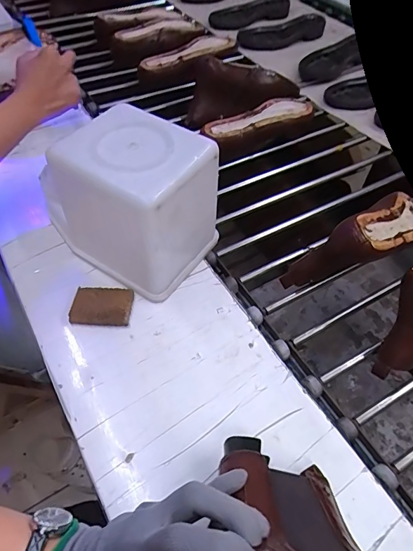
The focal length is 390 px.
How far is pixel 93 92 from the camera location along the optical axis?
89.1 cm

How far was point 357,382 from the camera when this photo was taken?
2.112 ft

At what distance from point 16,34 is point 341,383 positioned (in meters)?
0.755

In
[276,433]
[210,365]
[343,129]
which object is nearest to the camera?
[276,433]

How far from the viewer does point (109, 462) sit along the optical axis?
0.382 metres

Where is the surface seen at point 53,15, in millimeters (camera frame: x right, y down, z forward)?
(-445, -759, 1145)

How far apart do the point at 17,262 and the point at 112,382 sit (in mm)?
228

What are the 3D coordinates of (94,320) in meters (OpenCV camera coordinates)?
(-0.133, 0.054, 0.466)

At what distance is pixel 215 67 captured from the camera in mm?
749

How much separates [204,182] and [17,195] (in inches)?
14.70

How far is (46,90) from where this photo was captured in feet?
1.793

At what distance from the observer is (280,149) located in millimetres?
762

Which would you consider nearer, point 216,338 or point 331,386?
point 216,338

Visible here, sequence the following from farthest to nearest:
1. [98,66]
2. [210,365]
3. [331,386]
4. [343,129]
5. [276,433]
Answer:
[98,66], [343,129], [331,386], [210,365], [276,433]

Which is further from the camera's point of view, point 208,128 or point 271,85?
point 271,85

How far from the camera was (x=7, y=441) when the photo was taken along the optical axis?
3.770ft

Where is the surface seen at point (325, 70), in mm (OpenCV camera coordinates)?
(292, -502, 963)

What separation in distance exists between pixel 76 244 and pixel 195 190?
19.6cm

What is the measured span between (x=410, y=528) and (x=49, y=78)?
26.52 inches

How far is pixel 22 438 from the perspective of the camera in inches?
45.13

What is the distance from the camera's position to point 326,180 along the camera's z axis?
0.708m

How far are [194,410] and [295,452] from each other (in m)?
0.110

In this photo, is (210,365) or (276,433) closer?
(276,433)
